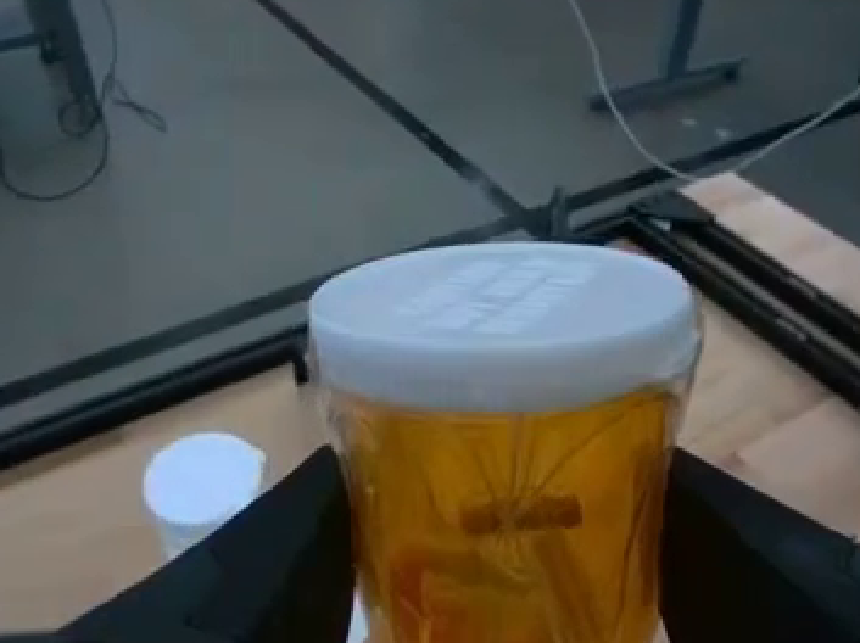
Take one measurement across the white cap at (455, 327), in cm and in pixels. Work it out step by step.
Real size ≈ 4.2 cm
Edges: (310, 327), (695, 327)
Size in pixels = 695 - 310 = 385 px
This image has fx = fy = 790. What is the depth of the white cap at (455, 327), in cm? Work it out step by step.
Depth = focal length * real size / size in pixels = 790 * 4.2 / 385 = 8.6 cm
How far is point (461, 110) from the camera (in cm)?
273.7
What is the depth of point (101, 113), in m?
2.64
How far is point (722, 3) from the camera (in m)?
3.49
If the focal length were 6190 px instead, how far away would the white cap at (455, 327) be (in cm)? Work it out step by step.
Depth = focal length * real size / size in pixels = 6190 * 4.2 / 385 = 67.5 cm
